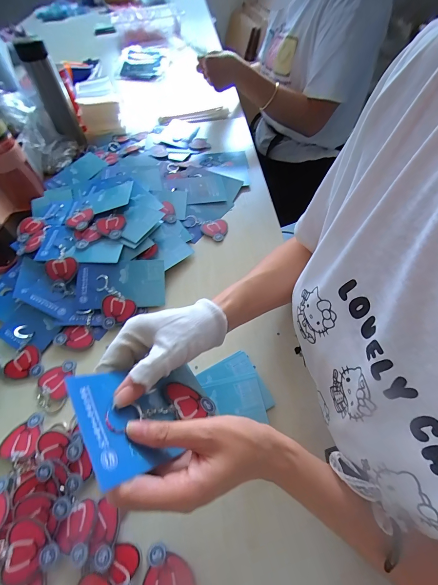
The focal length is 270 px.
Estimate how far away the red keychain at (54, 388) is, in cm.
37.5
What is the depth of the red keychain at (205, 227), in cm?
54.0
